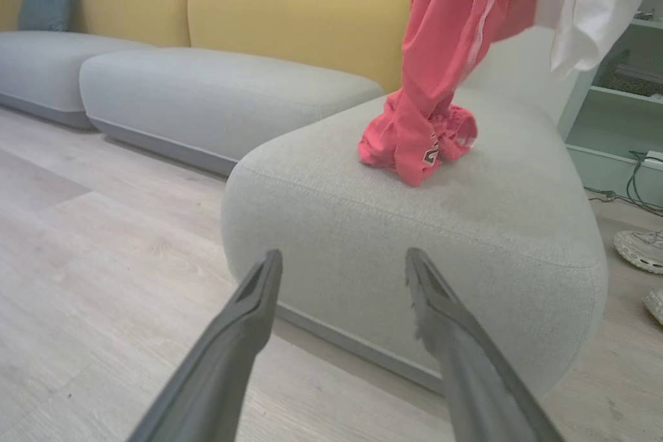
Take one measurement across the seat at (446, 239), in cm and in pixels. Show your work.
True span ~ 57.6 cm
Endpoints: (221, 222), (604, 251)
Apparent span = sqrt((604 - 221)**2 + (251 - 222)**2) = 384 px
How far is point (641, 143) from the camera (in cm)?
137.3
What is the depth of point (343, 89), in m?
1.03
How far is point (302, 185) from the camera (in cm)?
47.0
